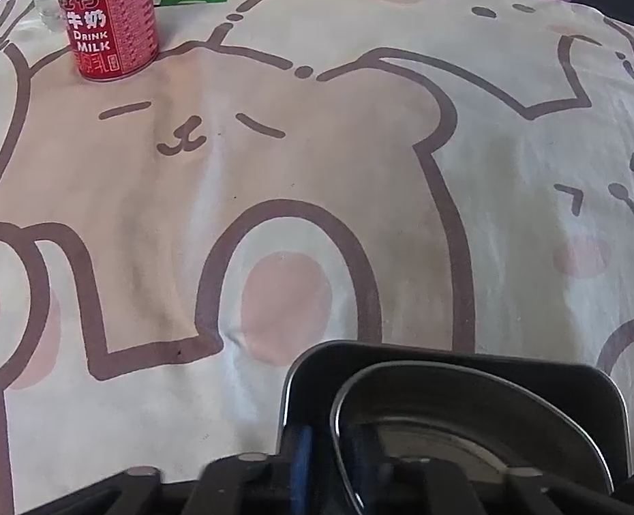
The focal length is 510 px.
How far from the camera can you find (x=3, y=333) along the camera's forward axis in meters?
0.221

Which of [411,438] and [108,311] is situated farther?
[108,311]

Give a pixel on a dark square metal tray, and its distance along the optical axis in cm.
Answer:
(601, 406), 17.3 cm

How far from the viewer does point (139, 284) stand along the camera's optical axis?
0.240m

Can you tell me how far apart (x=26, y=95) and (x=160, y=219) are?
0.585 ft

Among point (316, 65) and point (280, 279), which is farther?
point (316, 65)

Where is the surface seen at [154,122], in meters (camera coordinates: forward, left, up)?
(0.303, 0.102, 0.087)

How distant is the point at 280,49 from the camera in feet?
1.151

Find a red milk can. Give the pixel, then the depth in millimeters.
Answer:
(107, 11), 284 millimeters

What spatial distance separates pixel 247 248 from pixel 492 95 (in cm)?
21.2

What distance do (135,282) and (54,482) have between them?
10.3cm

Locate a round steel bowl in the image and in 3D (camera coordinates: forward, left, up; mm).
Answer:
(444, 420), at (180, -48, -61)

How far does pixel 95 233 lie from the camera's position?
25.5cm

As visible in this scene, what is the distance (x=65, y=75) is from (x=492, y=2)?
14.88 inches

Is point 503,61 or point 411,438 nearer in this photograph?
point 411,438

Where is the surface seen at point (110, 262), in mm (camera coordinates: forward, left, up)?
(246, 105, -1)

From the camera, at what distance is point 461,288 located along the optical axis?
248 mm

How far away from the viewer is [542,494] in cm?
7.6

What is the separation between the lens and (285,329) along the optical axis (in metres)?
0.231

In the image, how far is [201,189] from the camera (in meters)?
0.273
